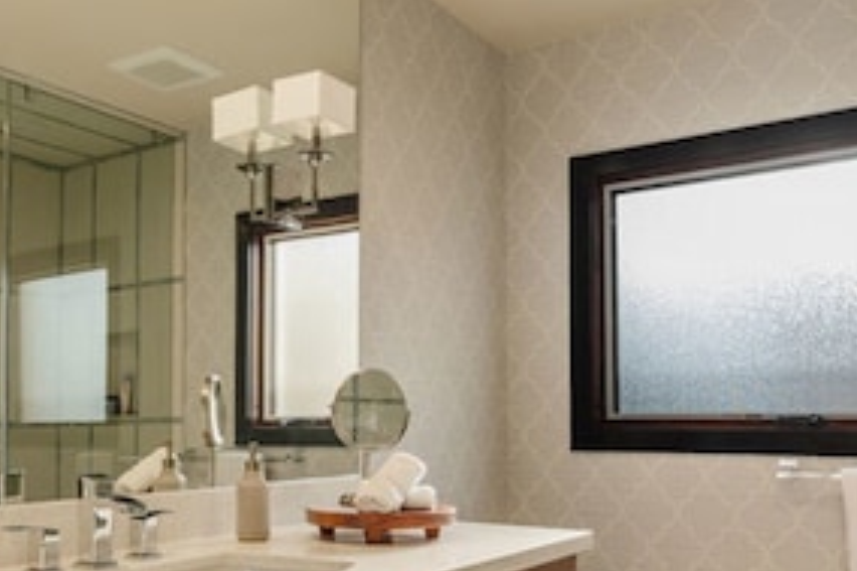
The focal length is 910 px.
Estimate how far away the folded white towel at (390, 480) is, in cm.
206.4
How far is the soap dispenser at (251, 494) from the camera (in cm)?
198.3
